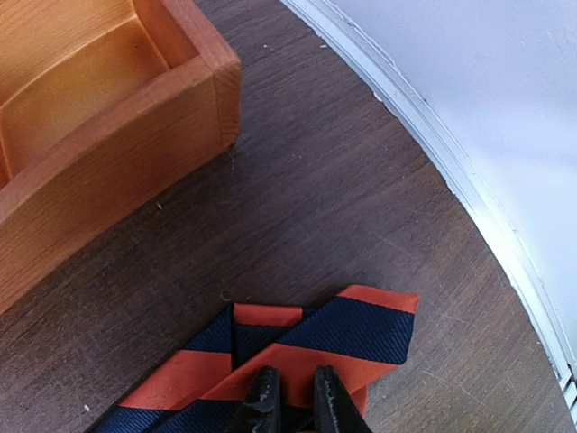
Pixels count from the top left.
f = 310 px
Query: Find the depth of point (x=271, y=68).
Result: Approximately 11.9 cm.
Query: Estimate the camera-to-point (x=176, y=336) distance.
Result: Roughly 9.4 cm.
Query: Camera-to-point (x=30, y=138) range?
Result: It's about 9.2 cm away.
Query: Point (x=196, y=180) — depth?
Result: About 10.5 cm from the camera.
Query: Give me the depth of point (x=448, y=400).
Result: About 10.6 cm from the camera.
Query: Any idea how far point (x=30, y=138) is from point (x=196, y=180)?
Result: About 7.9 cm apart.
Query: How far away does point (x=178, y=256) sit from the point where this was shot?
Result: Roughly 10.0 cm from the viewpoint.
